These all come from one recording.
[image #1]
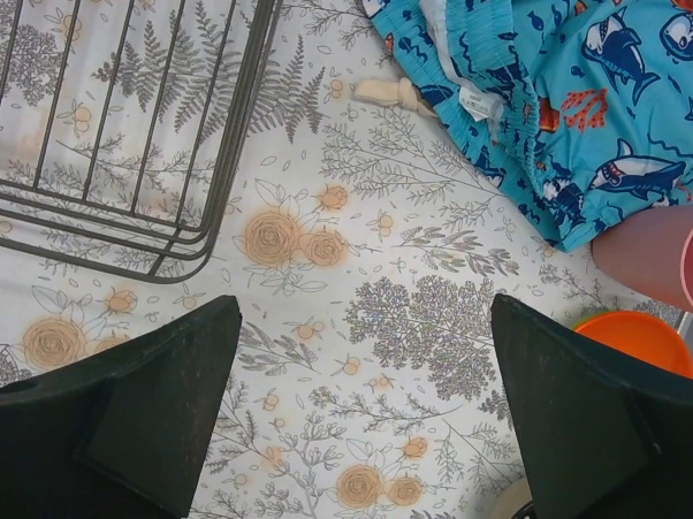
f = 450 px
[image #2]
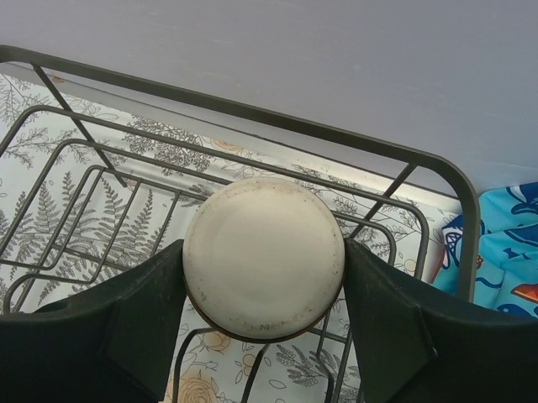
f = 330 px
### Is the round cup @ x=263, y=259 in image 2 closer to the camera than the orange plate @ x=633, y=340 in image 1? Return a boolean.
True

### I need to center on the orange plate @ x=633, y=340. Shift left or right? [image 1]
Right

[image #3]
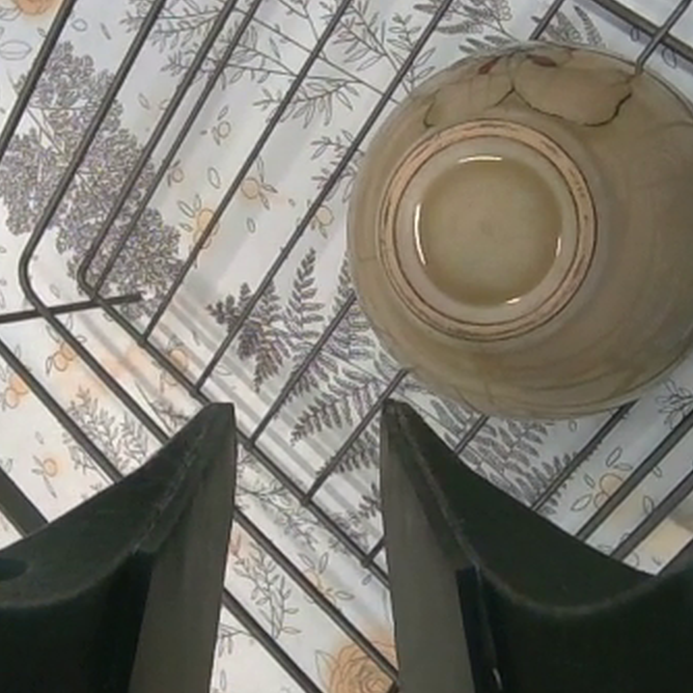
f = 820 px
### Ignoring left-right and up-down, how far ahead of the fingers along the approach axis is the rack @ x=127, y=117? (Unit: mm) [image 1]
About 190 mm

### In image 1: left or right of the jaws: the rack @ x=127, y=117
Left

